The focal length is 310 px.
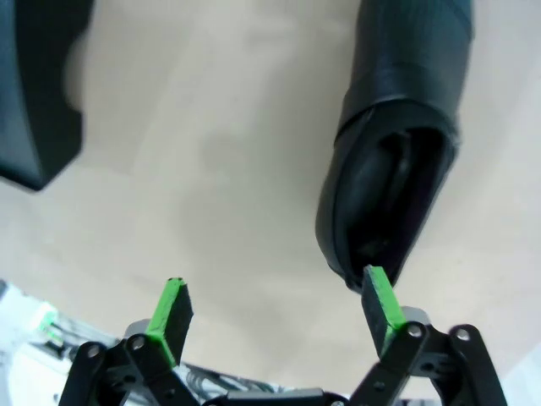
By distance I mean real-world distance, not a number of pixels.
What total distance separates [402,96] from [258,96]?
12.4cm

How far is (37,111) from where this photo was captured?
0.605 ft

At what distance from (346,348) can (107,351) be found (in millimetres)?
338

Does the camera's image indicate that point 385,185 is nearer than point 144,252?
Yes

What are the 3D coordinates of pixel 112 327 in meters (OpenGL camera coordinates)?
(-0.242, -0.176, -0.399)

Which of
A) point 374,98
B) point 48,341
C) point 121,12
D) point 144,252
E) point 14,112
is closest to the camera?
point 374,98

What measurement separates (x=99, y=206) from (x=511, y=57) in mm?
427

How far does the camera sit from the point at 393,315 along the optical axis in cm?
9.9

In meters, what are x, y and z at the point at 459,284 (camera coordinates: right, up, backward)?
(0.212, -0.082, -0.295)

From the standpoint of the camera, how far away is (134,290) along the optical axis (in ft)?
1.146

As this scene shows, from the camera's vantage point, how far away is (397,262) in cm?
18.3

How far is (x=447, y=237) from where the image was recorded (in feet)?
0.882

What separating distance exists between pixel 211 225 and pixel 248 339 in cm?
17.1

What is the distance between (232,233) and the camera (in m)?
0.291

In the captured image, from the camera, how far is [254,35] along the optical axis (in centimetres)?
20.5

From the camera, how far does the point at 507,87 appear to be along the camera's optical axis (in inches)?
7.59

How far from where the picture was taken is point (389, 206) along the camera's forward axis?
182 mm

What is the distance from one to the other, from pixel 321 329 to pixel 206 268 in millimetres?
154

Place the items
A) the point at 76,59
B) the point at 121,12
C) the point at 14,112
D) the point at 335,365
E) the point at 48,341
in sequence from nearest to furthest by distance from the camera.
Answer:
the point at 14,112 → the point at 121,12 → the point at 76,59 → the point at 335,365 → the point at 48,341

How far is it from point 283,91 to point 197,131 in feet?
0.260

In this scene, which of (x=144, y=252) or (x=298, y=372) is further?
(x=298, y=372)

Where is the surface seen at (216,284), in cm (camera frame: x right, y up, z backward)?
(-6.0, -8.0, -32.6)

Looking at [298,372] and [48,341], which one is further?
[48,341]
